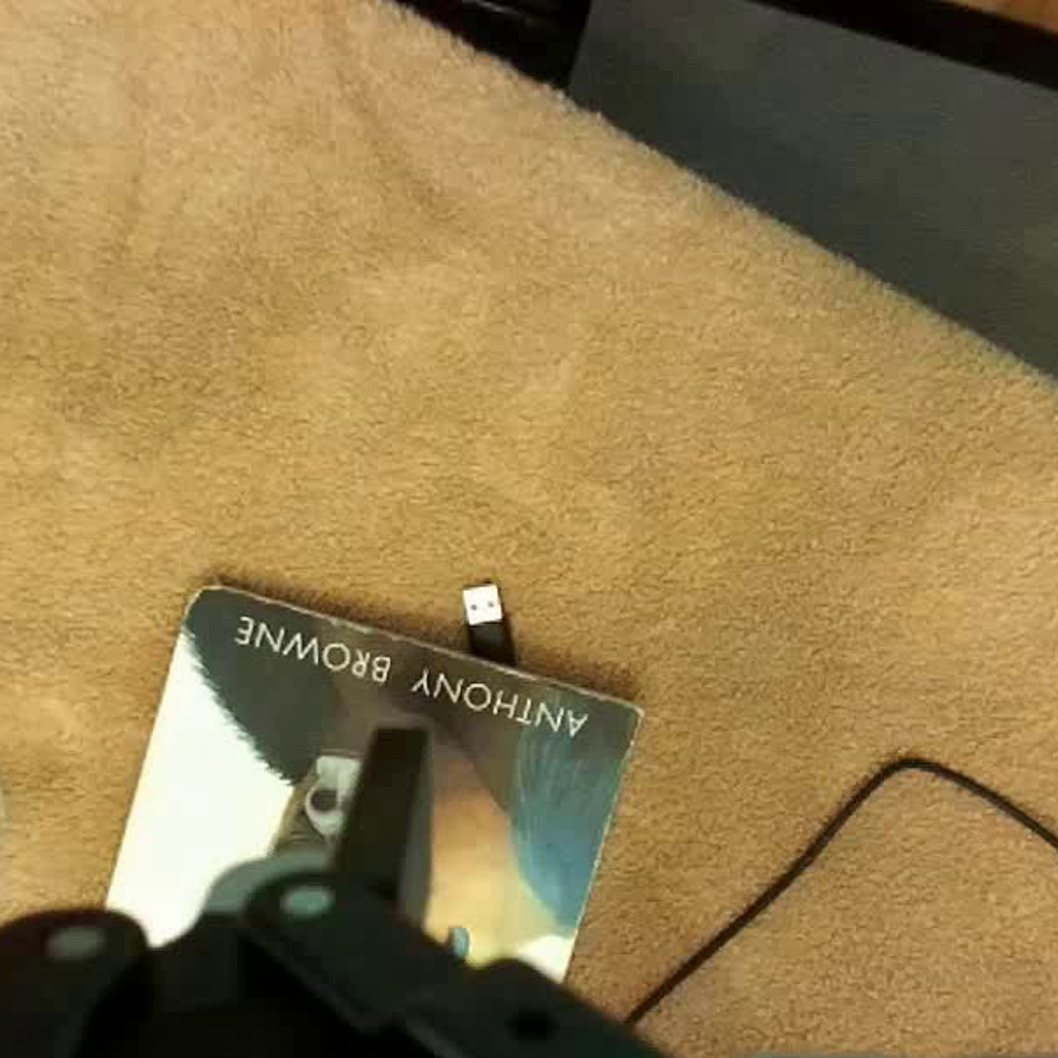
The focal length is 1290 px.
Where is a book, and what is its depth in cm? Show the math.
Location: (287, 679)
Edges: (147, 752), (592, 877)
Size in the image = √((592 - 147)² + (877 - 752)²) = 462 px
Actual size ≈ 16.0 cm
Distance from the camera = focal length × actual size / size in the image = 1290 × 16.0 / 462 = 44.7 cm
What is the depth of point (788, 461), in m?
0.46
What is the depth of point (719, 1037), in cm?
48.1
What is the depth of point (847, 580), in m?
0.47
